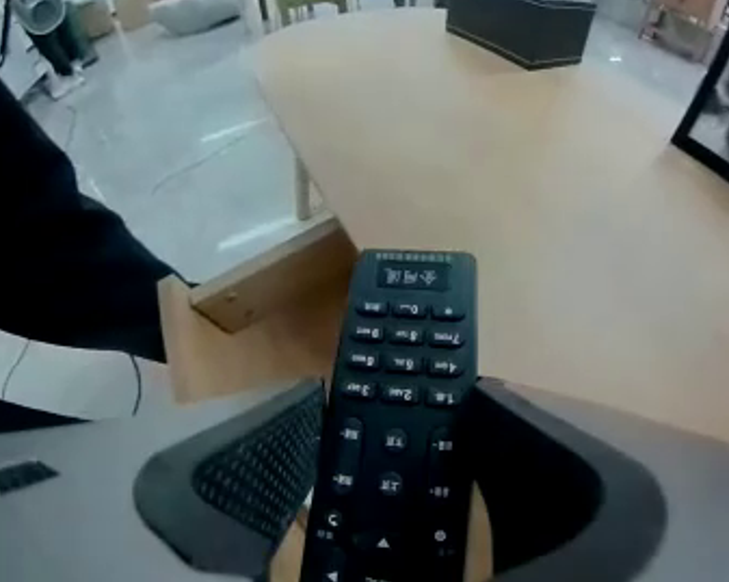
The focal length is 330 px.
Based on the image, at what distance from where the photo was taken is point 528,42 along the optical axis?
11.81 inches

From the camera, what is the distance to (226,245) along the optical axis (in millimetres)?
820

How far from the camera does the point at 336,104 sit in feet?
0.968

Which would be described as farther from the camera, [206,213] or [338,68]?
[206,213]

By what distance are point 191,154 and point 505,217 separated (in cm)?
119.8

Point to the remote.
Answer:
(403, 390)

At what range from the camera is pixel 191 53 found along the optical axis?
173.9 cm

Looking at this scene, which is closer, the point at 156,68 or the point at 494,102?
the point at 494,102

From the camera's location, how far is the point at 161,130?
116.5 cm

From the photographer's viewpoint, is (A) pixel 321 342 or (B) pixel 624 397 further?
(A) pixel 321 342

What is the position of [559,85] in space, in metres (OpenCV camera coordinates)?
(0.237, -0.243, 0.302)

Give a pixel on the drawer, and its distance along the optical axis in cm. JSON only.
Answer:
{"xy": [241, 286], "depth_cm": 25.8}

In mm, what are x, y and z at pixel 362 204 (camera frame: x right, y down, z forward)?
(-2, -59, 218)

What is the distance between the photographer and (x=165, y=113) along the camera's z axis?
1.252m

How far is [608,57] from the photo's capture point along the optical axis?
1.447 m

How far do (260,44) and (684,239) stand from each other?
0.614 m

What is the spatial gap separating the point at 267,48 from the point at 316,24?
140 mm

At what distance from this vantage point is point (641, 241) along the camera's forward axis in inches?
7.05

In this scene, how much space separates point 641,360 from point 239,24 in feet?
10.275

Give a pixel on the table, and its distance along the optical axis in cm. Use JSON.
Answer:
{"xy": [637, 241], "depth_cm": 18.0}
